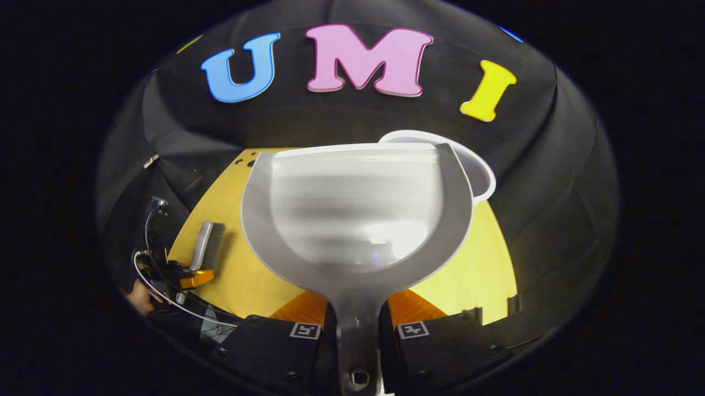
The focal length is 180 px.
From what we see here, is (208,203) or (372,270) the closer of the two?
(372,270)

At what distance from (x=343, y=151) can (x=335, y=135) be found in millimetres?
546

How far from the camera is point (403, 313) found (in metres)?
0.078

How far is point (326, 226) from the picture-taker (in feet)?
0.530

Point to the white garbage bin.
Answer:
(482, 173)

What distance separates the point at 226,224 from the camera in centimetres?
44.9

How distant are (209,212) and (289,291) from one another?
441 millimetres

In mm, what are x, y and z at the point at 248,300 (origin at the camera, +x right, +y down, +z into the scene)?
(-247, 262, 300)

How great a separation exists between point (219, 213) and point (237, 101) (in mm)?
482

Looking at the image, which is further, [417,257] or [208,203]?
[208,203]

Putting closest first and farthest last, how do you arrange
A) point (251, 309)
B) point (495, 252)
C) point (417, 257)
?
point (417, 257)
point (251, 309)
point (495, 252)

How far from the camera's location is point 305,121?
58.7cm

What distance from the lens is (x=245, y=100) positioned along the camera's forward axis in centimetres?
46.3

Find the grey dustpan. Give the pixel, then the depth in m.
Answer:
(358, 214), 0.163 m

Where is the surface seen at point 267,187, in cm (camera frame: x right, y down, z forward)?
(-8.9, -1.8, 16.6)

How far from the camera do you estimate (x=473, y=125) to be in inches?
19.85

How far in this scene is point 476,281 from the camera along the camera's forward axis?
342 mm

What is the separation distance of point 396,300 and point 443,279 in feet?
1.197

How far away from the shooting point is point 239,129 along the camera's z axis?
59.3 centimetres

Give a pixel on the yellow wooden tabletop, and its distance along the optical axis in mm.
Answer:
[478, 264], 380 mm
